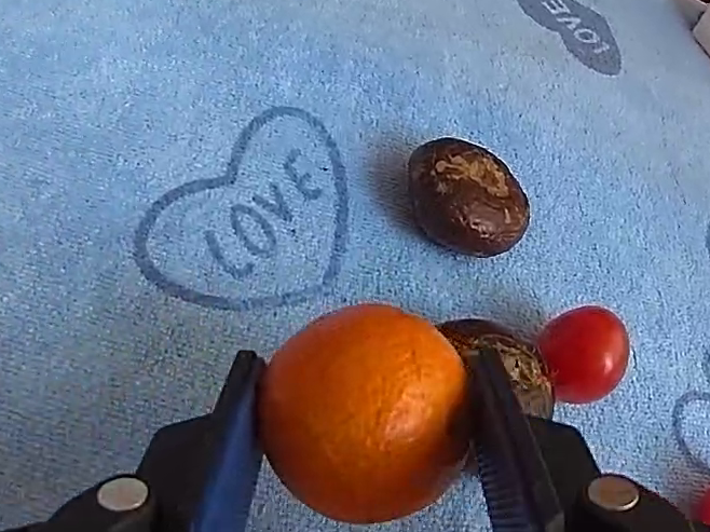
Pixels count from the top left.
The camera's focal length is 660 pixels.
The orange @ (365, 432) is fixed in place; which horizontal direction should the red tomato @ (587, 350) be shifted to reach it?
Left.

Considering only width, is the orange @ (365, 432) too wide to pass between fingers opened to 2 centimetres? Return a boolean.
True

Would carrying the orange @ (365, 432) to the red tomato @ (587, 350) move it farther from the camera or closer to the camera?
Farther.

